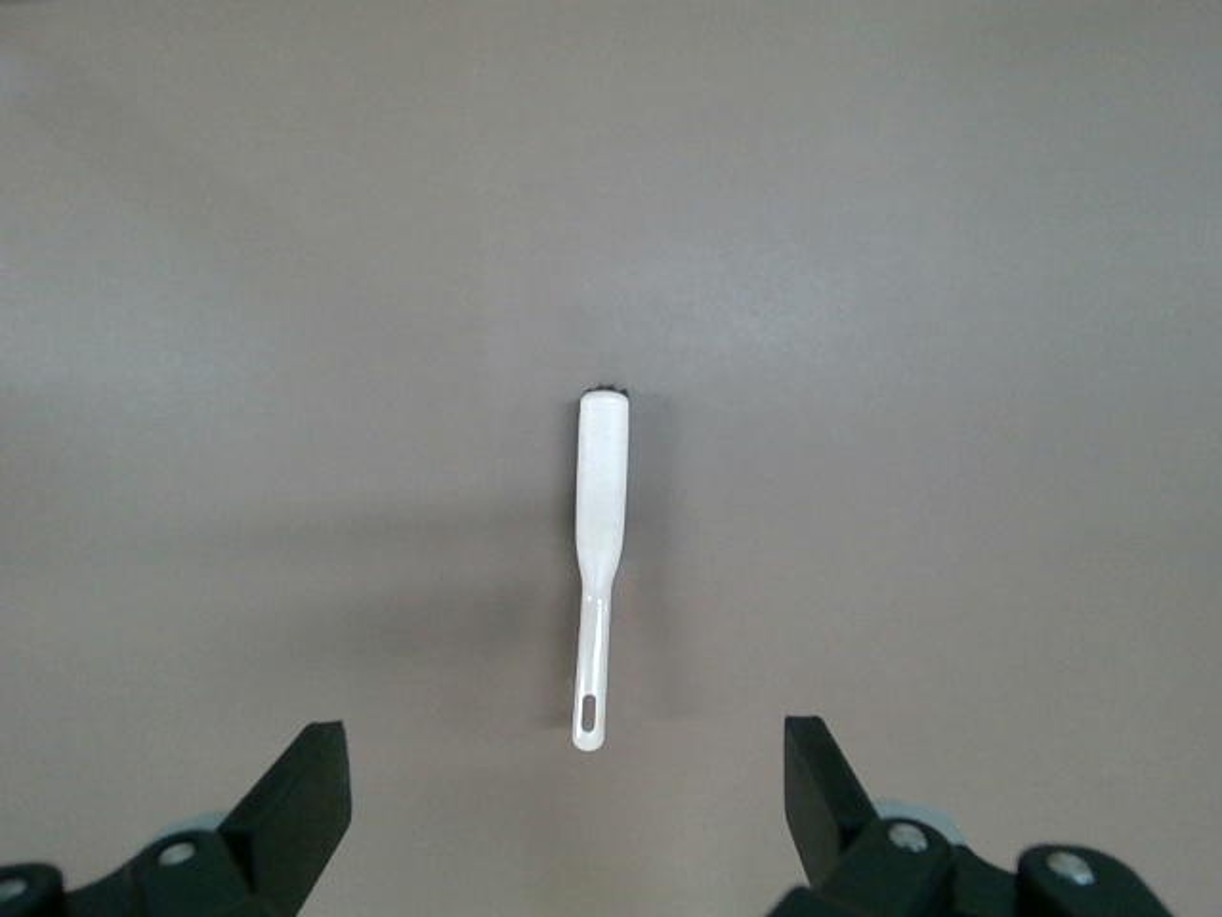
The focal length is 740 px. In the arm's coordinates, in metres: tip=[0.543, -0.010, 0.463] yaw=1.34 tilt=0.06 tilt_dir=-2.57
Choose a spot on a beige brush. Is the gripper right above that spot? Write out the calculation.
Beige brush: at (600, 516)
Going straight down, the gripper lands at: (618, 496)
Gap right in the picture ≈ -0.014 m
Gap up in the picture ≈ -0.016 m
Picture right, in the arm's axes = (cos(yaw), sin(yaw)) = (cos(1.34), sin(1.34)) = (0.229, 0.973)
Picture up, in the arm's axes = (-sin(yaw), cos(yaw)) = (-0.973, 0.229)
Move = gap right × picture right + gap up × picture up = -0.014 × (0.229, 0.973) + (-0.016) × (-0.973, 0.229) = (0.012, -0.017) m
Target = tip + move = (0.543, -0.010) + (0.012, -0.017) = (0.555, -0.027) m
Length of the move = √(0.012² + (-0.017)²) = 0.021 m
Lined up (within 0.02 m)? 0.021 ≥ 0.02, so no
